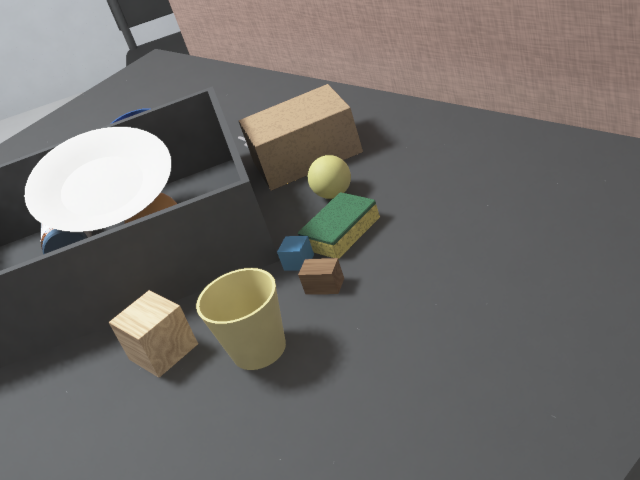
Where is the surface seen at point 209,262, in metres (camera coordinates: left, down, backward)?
(0.133, 0.027, -1.047)

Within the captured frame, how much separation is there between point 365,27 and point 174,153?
391 millimetres

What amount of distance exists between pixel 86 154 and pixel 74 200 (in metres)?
0.084

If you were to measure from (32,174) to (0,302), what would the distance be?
0.222m

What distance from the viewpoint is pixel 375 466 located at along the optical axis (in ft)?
2.554

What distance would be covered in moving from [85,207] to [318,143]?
0.323m

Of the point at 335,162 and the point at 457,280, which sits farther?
the point at 335,162

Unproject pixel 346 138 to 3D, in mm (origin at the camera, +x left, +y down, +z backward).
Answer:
(-37, -141, -1207)

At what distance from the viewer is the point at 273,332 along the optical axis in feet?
2.969

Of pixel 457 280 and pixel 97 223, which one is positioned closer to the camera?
pixel 457 280

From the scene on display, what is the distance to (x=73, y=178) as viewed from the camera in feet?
3.832

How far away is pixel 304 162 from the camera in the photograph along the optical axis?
47.44 inches

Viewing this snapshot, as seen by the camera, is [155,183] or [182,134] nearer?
[155,183]

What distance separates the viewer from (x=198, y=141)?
4.200ft

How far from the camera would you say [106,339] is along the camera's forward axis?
103.9cm

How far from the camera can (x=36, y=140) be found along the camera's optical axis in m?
1.578

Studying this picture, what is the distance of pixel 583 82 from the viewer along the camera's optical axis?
118.2 centimetres
